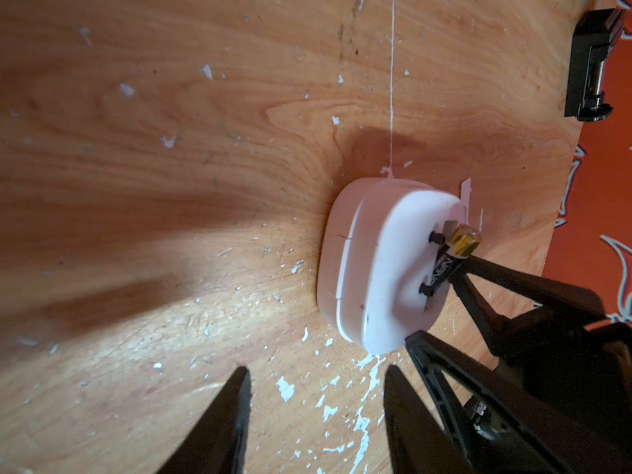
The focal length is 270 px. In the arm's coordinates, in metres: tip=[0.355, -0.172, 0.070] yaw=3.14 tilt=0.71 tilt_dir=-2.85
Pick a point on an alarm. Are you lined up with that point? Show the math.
Alarm: pixel (377, 263)
Where the gripper would land, going straight down: (253, 314)
Offset right in the image ~ 0.049 m
Offset up in the image ~ 0.024 m
Image right, in the arm's axes = (cos(yaw), sin(yaw)) = (cos(3.14), sin(3.14)) = (-1.000, 0.002)
Image up, in the arm's axes = (-sin(yaw), cos(yaw)) = (-0.002, -1.000)
Move = offset right * image right + offset up * image up = 0.049 * (-1.000, 0.002) + 0.024 * (-0.002, -1.000) = (-0.049, -0.024) m
Goal = tip + move = (0.355, -0.172) + (-0.049, -0.024) = (0.306, -0.196) m
Length of the move = sqrt((-0.049)**2 + (-0.024)**2) = 0.055 m
Lined up (within 0.02 m)? 0.055 >= 0.02, so no
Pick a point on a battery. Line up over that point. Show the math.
Battery: pixel (446, 263)
Where the gripper would land, going straight down: (253, 314)
Offset right in the image ~ 0.102 m
Offset up in the image ~ 0.013 m
Image right, in the arm's axes = (cos(yaw), sin(yaw)) = (cos(3.14), sin(3.14)) = (-1.000, 0.002)
Image up, in the arm's axes = (-sin(yaw), cos(yaw)) = (-0.002, -1.000)
Move = offset right * image right + offset up * image up = 0.102 * (-1.000, 0.002) + 0.013 * (-0.002, -1.000) = (-0.102, -0.013) m
Goal = tip + move = (0.355, -0.172) + (-0.102, -0.013) = (0.253, -0.185) m
Length of the move = sqrt((-0.102)**2 + (-0.013)**2) = 0.103 m
Already lined up (within 0.02 m)? 0.103 >= 0.02, so no
